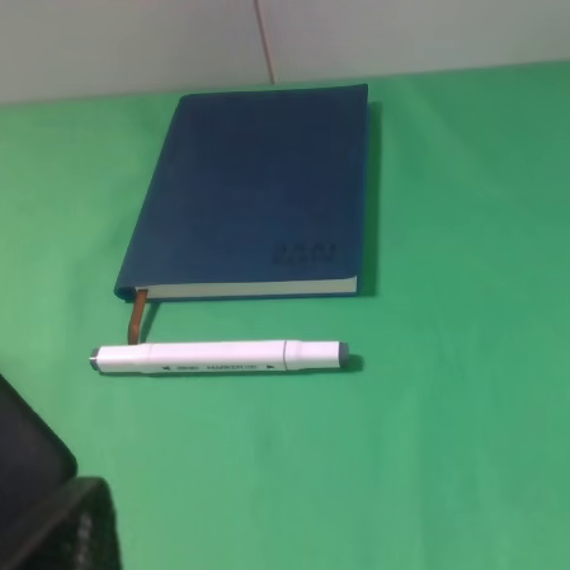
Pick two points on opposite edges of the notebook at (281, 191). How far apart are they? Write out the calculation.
True size ≈ 15.8 cm
Endpoints: (146, 195), (364, 189)
Size in pixels = √((364 − 146)² + (195 − 189)²) = 218 px
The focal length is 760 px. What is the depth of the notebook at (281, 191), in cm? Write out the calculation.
Distance = focal length × true size ÷ size in pixels = 760 × 15.8 ÷ 218 = 55.1 cm
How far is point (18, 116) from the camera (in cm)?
66.5
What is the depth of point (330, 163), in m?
0.561
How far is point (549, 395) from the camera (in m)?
0.430
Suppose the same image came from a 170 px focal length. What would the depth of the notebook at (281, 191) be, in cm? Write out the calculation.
Distance = focal length × true size ÷ size in pixels = 170 × 15.8 ÷ 218 = 12.3 cm
